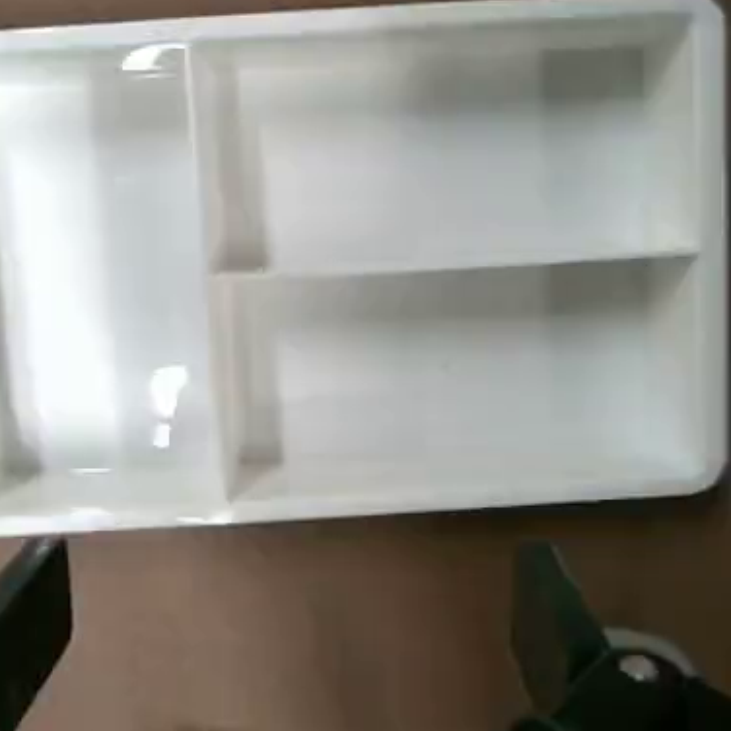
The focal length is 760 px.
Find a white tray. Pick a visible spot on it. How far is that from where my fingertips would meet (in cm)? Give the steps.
Where the fingertips would meet: pixel (295, 552), depth ~ 15.6 cm
White tray: pixel (278, 267), depth ~ 24.4 cm
Forward = object depth - fingertip depth = 24.4 - 15.6 = 8.8 cm
Right of the fingertips ~ -1.0 cm
Down from the fingertips ~ -6.4 cm
Distance = sqrt(forward**2 + right**2 + down**2) = sqrt(8.8**2 + (-1.0)**2 + (-6.4)**2) = 10.9 cm
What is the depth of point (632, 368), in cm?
24.8
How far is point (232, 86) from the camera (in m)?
0.236
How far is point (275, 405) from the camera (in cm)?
25.0
